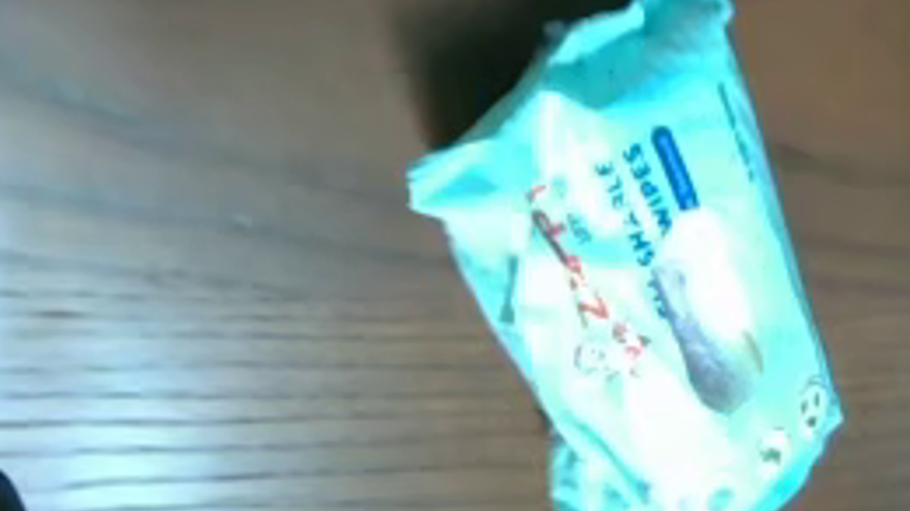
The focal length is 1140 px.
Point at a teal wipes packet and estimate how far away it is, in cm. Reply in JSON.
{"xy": [600, 197], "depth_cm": 20.5}
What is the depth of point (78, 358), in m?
0.211
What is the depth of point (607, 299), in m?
0.211
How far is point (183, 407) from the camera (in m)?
0.221
